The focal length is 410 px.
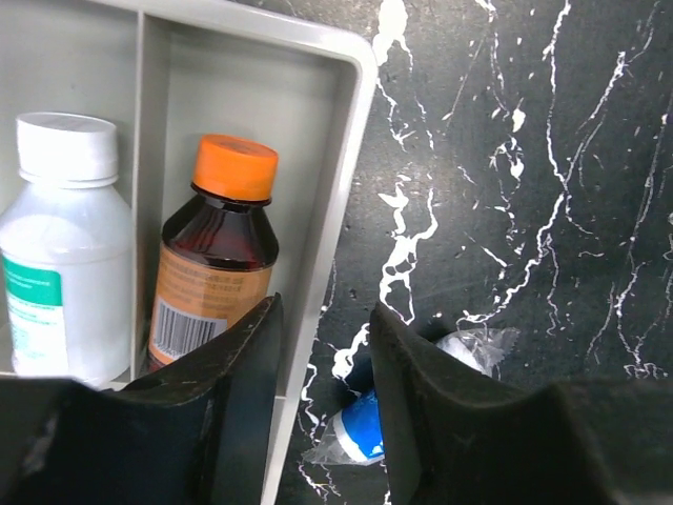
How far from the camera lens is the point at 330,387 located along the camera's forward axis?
0.231m

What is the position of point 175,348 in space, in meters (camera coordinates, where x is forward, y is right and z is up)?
(0.160, -0.060, -0.036)

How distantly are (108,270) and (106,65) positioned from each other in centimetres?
7.5

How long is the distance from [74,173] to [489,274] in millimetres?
186

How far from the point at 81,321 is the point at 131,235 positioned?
0.038m

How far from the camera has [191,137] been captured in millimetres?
164

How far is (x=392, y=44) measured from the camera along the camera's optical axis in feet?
0.518

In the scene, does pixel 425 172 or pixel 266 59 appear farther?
pixel 425 172

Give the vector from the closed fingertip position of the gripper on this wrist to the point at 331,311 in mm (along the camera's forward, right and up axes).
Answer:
(60, 3, -10)

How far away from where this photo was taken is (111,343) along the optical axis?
168 mm

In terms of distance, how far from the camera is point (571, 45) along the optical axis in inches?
6.49

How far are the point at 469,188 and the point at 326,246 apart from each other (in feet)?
0.262

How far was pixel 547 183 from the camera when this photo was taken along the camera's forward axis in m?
0.190

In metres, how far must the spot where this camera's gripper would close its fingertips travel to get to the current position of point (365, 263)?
0.055

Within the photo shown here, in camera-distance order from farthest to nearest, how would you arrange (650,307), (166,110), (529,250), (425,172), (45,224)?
1. (650,307)
2. (529,250)
3. (425,172)
4. (166,110)
5. (45,224)

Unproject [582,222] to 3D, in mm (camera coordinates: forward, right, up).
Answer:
(201, 125, 16)

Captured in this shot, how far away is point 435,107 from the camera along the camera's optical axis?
0.170 m

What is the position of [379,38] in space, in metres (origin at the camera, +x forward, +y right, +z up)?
(0.156, 0.019, 0.083)

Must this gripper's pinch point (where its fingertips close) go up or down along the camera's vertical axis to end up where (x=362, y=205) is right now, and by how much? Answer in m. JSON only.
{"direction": "up", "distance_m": 0.041}

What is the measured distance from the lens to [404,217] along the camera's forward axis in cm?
19.0

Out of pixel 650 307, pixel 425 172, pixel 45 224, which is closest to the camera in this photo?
pixel 45 224

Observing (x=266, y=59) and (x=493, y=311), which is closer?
(x=266, y=59)

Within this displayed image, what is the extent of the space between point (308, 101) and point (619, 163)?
14.7 cm

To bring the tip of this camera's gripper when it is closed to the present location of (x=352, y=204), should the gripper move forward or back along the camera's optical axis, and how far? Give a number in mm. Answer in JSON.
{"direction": "forward", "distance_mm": 36}

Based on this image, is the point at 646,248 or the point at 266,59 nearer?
the point at 266,59

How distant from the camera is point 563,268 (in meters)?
0.212

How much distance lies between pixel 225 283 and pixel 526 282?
15.5 centimetres
